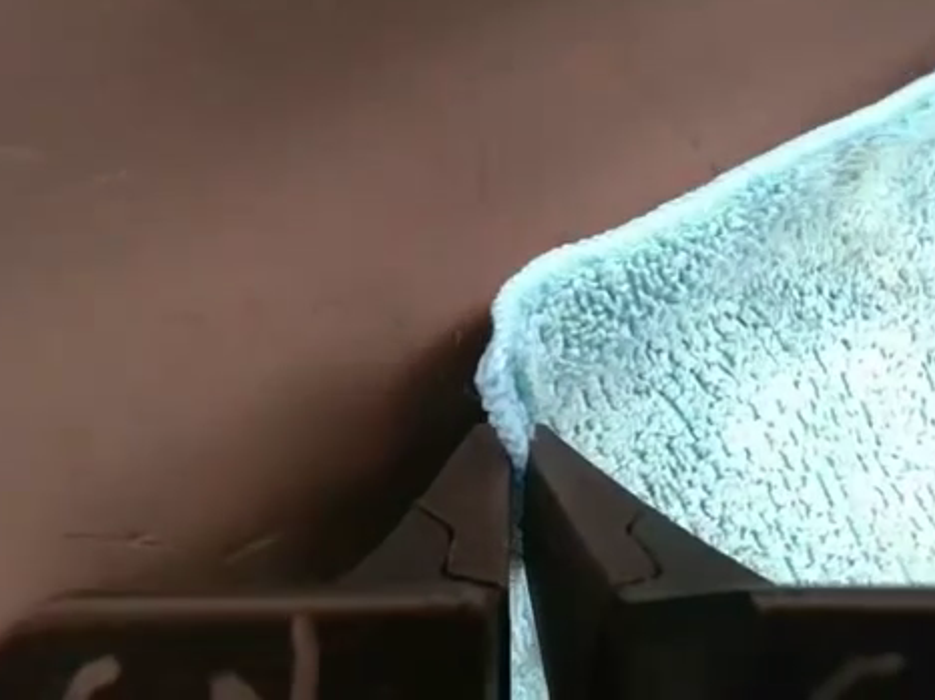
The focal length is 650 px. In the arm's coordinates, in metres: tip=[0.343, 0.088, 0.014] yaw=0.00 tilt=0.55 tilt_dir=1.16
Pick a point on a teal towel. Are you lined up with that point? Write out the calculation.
Teal towel: pixel (797, 350)
Spot straight below the gripper: (481, 456)
Offset right in the image ≈ 0.066 m
Offset up in the image ≈ 0.022 m
Image right, in the arm's axes = (cos(yaw), sin(yaw)) = (cos(0.00), sin(0.00)) = (1.000, 0.000)
Image up, in the arm's axes = (-sin(yaw), cos(yaw)) = (0.000, 1.000)
Move = offset right × image right + offset up × image up = 0.066 × (1.000, 0.000) + 0.022 × (0.000, 1.000) = (0.066, 0.022) m
New position = tip + move = (0.343, 0.088) + (0.066, 0.022) = (0.409, 0.110) m
Length of the move = √(0.066² + 0.022²) = 0.070 m
Lined up (within 0.02 m)? 0.070 ≥ 0.02, so no
